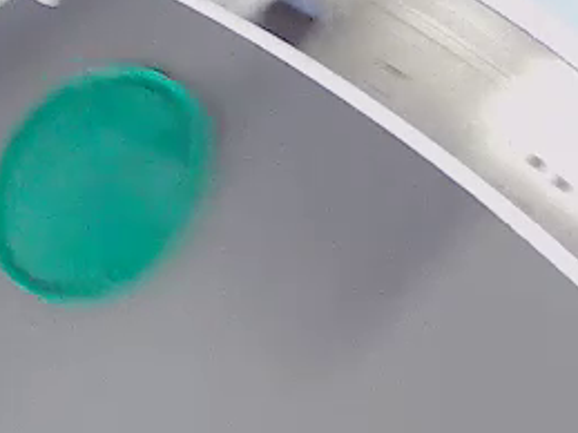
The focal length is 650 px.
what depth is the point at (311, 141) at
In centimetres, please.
Roughly 20.7 cm from the viewpoint.
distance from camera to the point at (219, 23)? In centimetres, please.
It's roughly 22.8 cm from the lens.
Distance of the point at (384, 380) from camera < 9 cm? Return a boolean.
False
